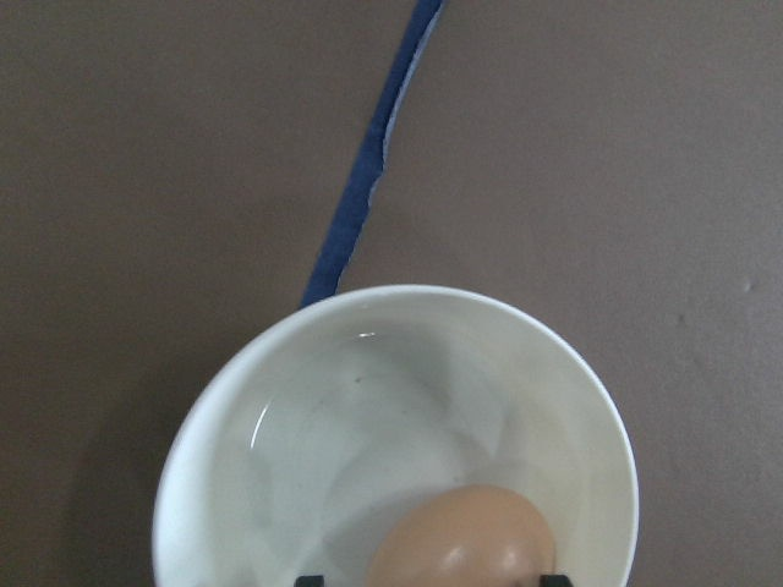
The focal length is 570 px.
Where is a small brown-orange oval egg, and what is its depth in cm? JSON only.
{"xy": [464, 537], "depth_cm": 17.0}
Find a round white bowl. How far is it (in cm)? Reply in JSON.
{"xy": [245, 405], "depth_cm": 17.1}
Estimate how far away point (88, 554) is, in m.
0.174
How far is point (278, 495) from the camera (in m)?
0.175
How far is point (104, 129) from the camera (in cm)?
17.1
